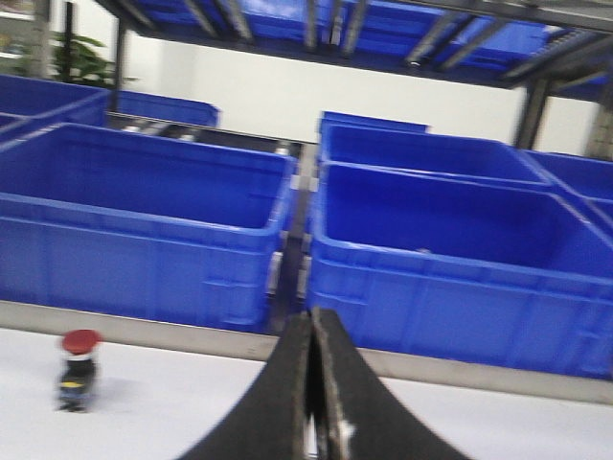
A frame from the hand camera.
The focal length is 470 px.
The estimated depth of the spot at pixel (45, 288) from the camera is 604 mm.
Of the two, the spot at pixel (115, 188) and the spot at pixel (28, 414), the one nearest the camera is the spot at pixel (28, 414).
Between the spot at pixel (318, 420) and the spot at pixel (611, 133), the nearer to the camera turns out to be the spot at pixel (318, 420).
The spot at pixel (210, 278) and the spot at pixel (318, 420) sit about 505 mm from each other.
